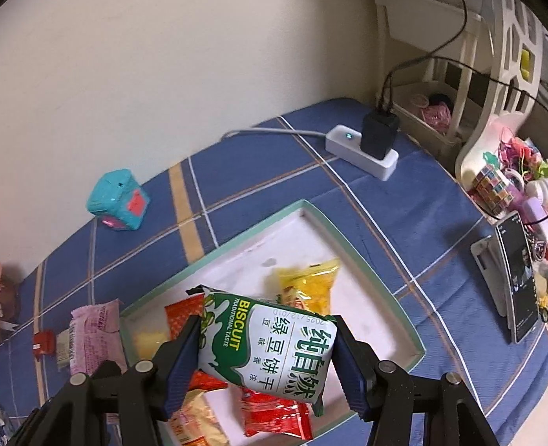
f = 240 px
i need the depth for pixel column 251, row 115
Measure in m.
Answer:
About 0.447 m.
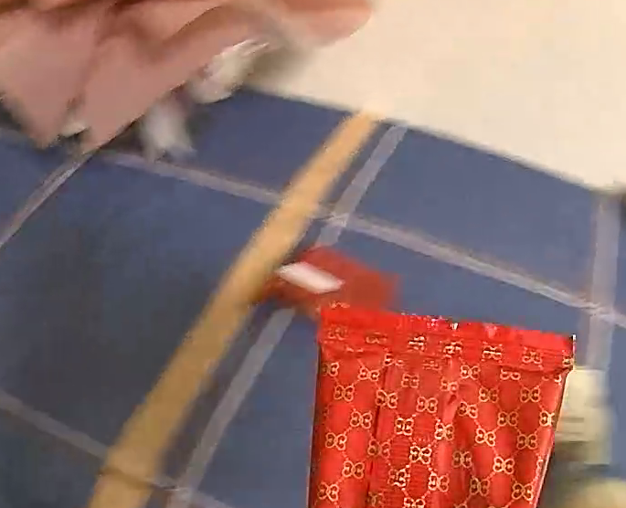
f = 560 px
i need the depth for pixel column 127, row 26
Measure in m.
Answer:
About 0.347 m.
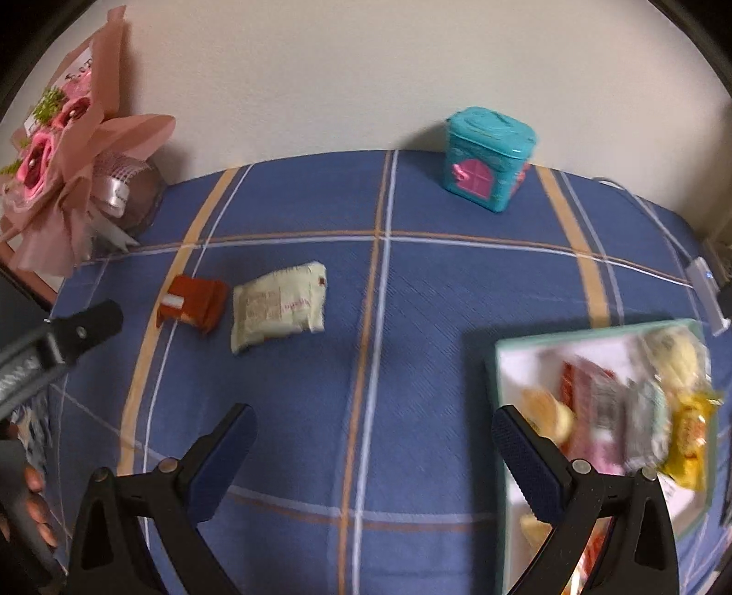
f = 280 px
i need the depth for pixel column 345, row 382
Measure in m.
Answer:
About 0.195 m.
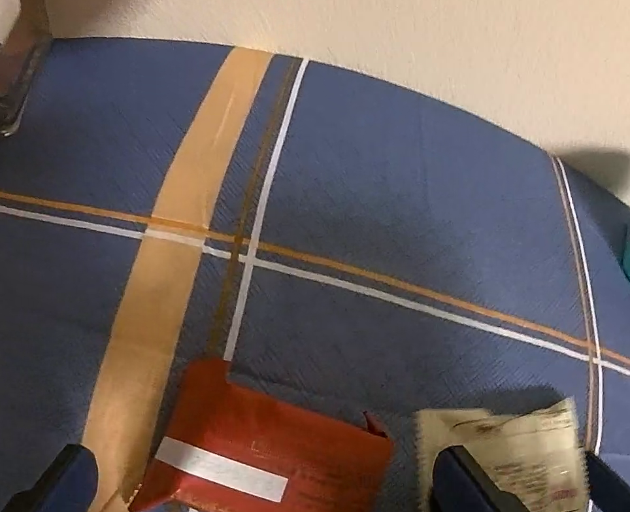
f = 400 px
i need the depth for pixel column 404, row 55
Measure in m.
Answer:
About 0.233 m.
